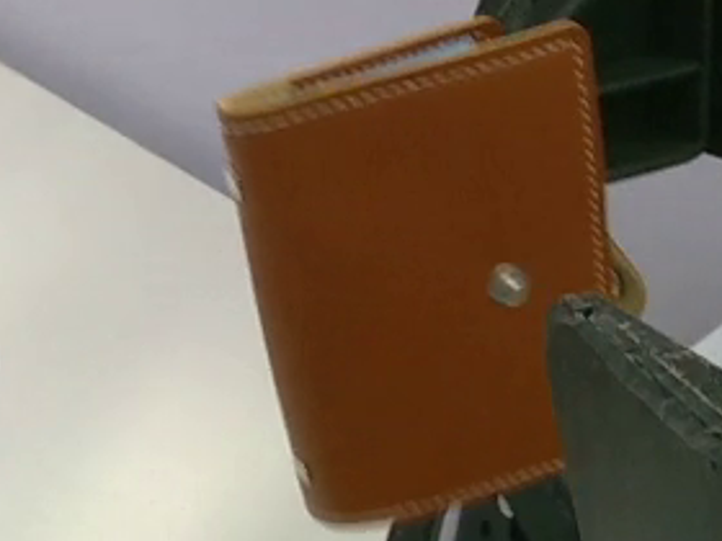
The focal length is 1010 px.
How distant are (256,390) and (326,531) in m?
0.113

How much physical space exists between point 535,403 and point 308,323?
51 millimetres

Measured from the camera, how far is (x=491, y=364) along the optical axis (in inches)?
8.45

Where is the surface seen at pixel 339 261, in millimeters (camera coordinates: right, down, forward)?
(-5, -2, 206)

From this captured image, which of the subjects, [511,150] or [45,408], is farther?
[45,408]

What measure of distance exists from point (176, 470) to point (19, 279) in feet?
0.562

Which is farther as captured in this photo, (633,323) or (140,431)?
(140,431)

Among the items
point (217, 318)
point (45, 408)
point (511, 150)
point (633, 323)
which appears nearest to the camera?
point (633, 323)

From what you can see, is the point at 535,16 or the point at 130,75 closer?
the point at 535,16

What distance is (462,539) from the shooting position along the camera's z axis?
657mm

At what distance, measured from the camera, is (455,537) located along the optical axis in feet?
2.184

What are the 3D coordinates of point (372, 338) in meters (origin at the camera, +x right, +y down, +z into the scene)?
(0.002, 0.014, 0.212)

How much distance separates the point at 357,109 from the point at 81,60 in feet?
2.395

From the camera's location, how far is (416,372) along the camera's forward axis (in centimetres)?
21.5

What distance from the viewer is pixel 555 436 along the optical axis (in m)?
0.220

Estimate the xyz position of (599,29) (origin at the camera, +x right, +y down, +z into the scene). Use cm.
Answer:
(5.6, -5.7, 23.8)

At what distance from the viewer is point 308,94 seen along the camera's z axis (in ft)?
0.646

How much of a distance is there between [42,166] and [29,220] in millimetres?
72

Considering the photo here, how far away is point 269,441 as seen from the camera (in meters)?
0.665

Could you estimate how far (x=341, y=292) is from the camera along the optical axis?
0.208 metres

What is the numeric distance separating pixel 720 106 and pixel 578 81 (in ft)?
0.228

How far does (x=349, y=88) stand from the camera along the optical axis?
0.643 feet

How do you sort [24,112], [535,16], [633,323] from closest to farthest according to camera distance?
[633,323] → [535,16] → [24,112]
